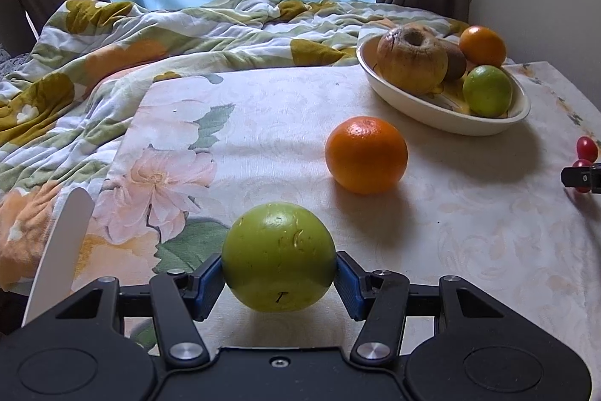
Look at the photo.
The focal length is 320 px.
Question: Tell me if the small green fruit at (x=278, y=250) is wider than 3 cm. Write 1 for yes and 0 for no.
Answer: 1

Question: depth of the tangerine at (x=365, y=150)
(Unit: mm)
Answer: 188

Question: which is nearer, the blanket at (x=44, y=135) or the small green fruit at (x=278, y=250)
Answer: small green fruit

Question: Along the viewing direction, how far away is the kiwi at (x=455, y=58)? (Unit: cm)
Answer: 29.0

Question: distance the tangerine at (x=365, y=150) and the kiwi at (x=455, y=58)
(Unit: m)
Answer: 0.211

